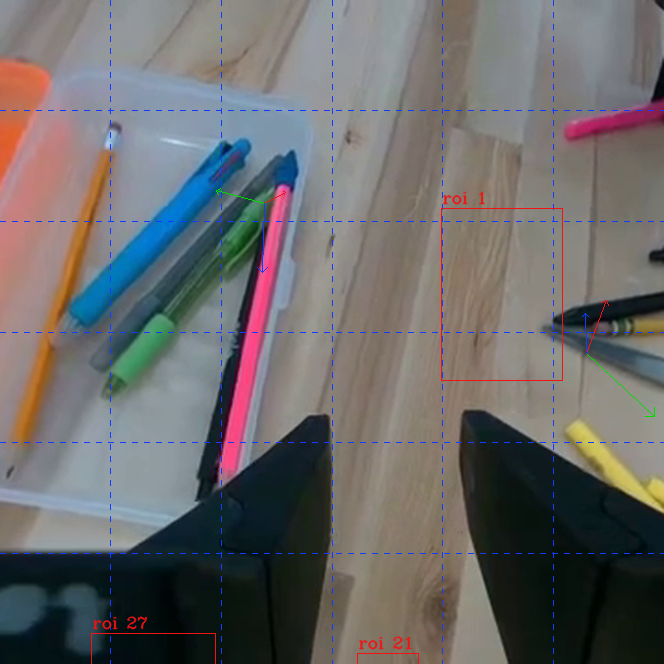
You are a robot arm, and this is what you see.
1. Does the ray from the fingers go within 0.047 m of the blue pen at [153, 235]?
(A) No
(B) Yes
(A)
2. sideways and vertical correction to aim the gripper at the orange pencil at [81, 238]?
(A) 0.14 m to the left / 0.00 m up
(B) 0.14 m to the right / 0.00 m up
(A)
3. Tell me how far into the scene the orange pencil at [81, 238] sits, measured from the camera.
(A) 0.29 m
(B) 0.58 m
(A)
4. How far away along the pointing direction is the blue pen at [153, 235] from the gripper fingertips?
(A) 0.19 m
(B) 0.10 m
(A)
